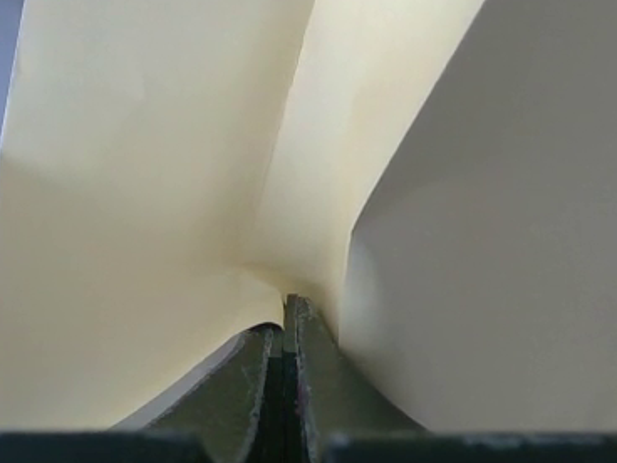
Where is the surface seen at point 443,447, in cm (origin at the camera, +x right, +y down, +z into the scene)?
(0.7, 1.1, 3.4)

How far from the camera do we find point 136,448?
34mm

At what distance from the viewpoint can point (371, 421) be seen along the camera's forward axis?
79 mm

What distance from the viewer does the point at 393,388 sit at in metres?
0.130

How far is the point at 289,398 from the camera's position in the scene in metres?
0.089

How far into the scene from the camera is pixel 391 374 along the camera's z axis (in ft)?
0.425

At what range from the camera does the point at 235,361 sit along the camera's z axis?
103 millimetres

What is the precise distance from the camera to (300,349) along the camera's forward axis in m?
0.108

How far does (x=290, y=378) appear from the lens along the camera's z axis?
101 mm

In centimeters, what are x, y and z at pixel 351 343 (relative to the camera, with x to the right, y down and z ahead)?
(0.8, 2.1, 12.7)

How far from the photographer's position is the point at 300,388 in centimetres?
9.3
